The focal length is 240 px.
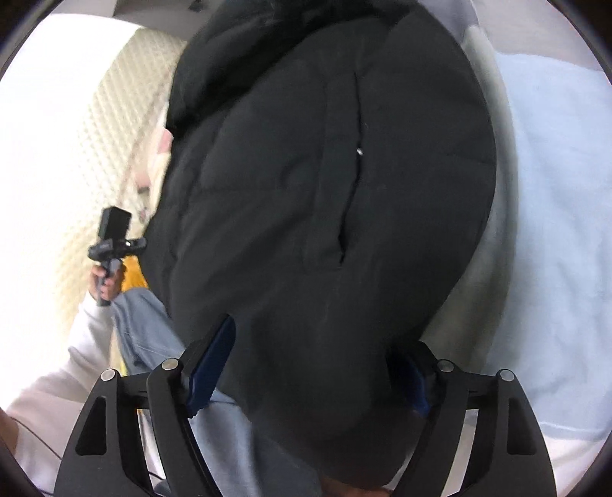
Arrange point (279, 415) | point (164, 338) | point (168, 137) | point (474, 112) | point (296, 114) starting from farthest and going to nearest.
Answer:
point (168, 137) → point (164, 338) → point (296, 114) → point (279, 415) → point (474, 112)

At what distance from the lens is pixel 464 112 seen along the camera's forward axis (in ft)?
0.27

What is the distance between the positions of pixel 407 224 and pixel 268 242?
0.10 m

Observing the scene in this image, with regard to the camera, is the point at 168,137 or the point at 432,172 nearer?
the point at 432,172

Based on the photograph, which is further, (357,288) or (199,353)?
(357,288)

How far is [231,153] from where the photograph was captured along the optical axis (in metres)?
0.22

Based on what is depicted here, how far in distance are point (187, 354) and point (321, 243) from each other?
92 mm

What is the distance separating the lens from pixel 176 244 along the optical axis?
0.26 metres

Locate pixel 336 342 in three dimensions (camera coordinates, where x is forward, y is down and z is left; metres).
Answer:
(0.114, 0.045, -0.016)

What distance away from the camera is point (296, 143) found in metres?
0.17

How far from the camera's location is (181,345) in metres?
0.33

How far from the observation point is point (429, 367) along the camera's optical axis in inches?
2.77

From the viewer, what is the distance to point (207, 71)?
235 millimetres

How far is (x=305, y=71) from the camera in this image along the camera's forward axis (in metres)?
0.18

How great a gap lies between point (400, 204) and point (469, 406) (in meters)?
0.09

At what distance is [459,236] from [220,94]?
1.174 ft

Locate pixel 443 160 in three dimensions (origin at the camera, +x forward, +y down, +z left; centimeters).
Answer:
(9.1, -4.5, -6.6)

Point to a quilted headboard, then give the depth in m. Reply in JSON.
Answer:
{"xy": [126, 126], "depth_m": 0.700}
